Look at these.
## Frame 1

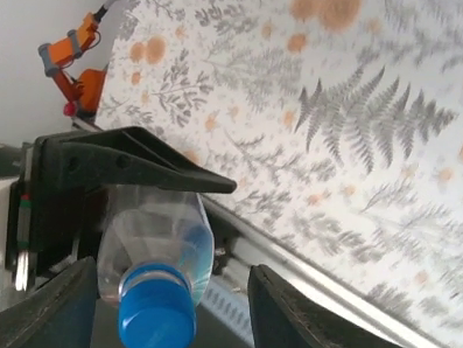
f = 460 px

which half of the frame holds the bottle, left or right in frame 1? left
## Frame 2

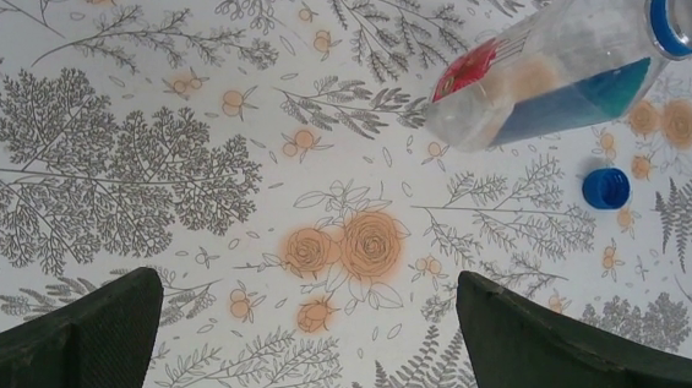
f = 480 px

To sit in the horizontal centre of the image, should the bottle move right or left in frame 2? left
